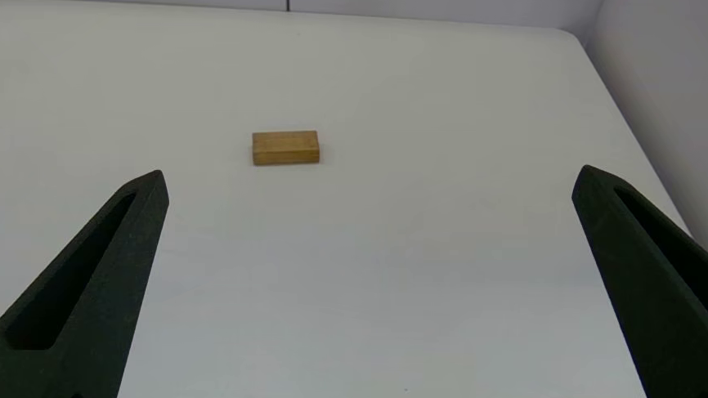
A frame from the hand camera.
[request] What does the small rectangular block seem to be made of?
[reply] It seems to be made of wood.
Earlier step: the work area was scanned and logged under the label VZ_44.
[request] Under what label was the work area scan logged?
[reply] The scan was logged under the label VZ_44.
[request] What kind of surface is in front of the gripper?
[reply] A plain white tabletop
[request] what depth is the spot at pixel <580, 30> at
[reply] Approx. 67.9 centimetres.
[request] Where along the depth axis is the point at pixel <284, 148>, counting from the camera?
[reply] Approx. 44.8 centimetres.
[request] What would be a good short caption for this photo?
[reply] Small block between open gripper fingers
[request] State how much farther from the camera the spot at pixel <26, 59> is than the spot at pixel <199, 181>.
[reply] Approx. 13.1 centimetres.
